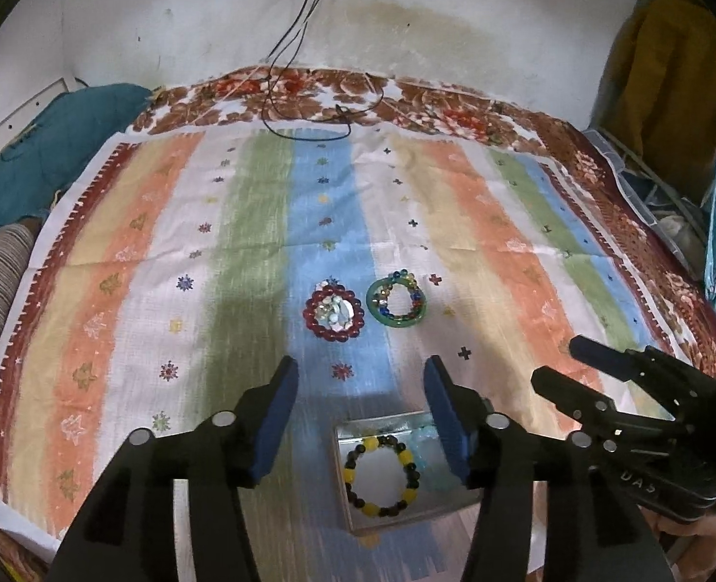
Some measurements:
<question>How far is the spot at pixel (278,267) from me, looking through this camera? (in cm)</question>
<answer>I'd estimate 37.5 cm.</answer>
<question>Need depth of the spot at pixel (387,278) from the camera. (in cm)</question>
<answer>38.8 cm or so.</answer>
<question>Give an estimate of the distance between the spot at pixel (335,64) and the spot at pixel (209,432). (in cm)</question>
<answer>Estimated: 101.2 cm.</answer>
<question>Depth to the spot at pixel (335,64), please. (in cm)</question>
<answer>Somewhere near 74.4 cm.</answer>
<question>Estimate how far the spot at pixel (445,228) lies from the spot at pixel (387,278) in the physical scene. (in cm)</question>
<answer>They're about 15.6 cm apart.</answer>
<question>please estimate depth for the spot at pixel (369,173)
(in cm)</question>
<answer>About 53.5 cm.</answer>
